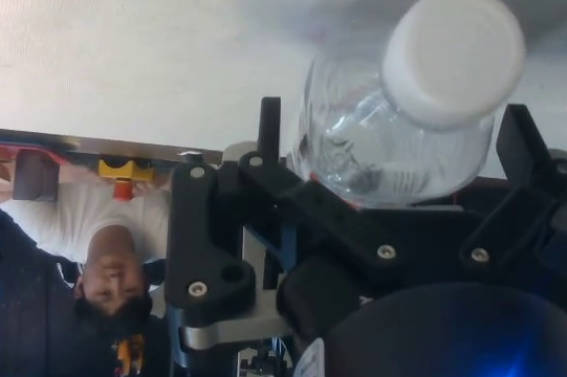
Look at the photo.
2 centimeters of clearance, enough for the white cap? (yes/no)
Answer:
no
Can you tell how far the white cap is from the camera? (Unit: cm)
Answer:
~15.1 centimeters
